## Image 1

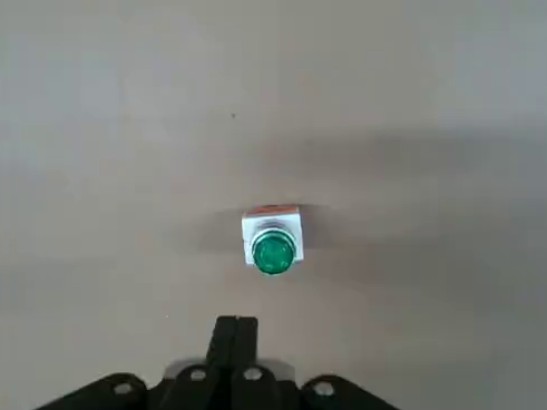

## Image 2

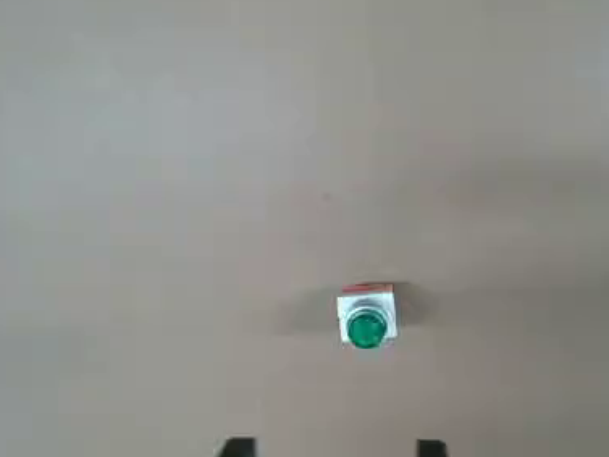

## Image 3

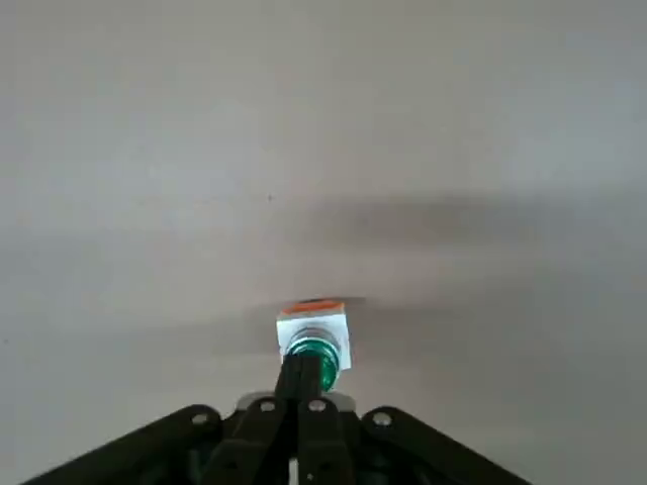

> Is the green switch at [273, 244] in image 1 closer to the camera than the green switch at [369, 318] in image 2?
yes
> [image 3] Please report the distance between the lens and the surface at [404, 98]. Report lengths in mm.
228 mm
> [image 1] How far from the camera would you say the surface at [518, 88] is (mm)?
293 mm
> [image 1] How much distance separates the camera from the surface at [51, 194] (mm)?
299 mm
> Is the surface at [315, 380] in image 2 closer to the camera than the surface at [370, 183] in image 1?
no
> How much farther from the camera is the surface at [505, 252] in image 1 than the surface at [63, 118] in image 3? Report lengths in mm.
85 mm
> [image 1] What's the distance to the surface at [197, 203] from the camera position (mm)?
303 mm
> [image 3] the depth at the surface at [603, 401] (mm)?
252 mm
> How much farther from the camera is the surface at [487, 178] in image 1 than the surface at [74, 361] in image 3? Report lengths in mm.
55 mm
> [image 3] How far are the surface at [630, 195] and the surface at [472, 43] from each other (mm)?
133 mm
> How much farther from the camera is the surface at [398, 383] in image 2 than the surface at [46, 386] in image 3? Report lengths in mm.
205 mm
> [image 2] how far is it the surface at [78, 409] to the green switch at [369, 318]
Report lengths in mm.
246 mm
